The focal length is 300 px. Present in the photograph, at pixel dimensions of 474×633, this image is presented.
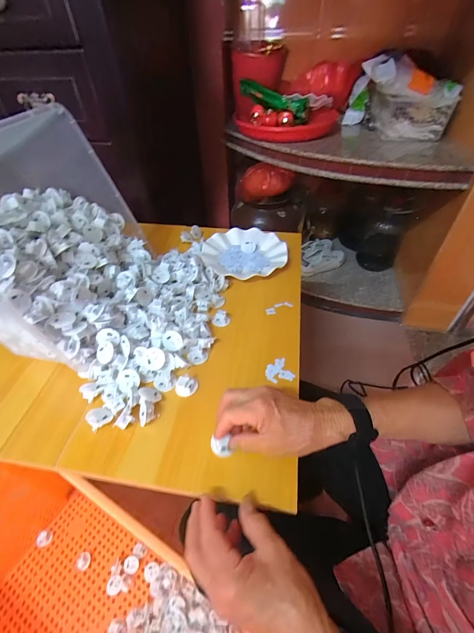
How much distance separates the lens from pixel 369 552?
0.366 m

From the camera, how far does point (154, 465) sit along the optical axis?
36.5 centimetres

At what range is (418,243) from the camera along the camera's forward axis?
1.211m

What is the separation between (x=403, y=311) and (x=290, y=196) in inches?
25.20

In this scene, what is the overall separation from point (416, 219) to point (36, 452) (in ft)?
4.518

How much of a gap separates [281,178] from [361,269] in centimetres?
53.9

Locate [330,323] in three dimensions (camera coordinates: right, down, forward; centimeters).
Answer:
(38.2, 2.8, 120.7)

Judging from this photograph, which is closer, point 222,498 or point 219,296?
point 222,498

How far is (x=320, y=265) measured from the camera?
1318 mm

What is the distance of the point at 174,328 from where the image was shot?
493 mm

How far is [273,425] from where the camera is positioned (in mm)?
315

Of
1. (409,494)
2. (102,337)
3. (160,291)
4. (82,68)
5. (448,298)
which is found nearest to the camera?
(409,494)

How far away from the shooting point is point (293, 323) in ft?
1.754

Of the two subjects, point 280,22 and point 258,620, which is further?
point 280,22

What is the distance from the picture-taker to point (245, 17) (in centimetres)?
109.1

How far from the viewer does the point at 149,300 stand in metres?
0.519

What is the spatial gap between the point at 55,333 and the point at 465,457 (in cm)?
52.4

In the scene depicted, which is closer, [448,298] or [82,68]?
[82,68]

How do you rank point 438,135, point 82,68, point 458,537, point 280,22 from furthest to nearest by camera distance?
point 280,22 > point 438,135 > point 82,68 > point 458,537

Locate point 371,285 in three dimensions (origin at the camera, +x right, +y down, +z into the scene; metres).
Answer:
(0.569, -0.133, 1.259)

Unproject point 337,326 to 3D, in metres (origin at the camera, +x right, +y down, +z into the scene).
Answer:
(0.408, 0.039, 1.205)

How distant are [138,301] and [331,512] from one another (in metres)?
0.512

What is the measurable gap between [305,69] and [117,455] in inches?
59.67
